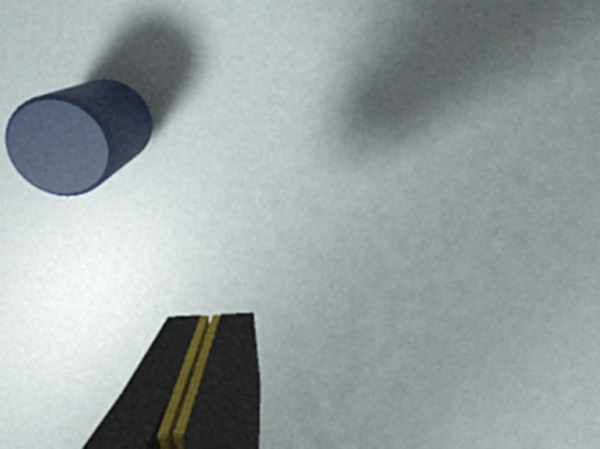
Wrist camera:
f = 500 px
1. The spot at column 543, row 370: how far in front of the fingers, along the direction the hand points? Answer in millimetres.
Approximately 69 mm
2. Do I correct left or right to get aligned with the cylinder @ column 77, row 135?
Left
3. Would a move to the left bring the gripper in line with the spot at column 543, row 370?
No
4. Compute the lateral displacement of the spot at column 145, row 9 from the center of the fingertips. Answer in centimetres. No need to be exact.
Left by 3 cm
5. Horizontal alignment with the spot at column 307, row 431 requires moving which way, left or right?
Right
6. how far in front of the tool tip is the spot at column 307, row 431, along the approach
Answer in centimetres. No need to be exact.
Approximately 7 cm
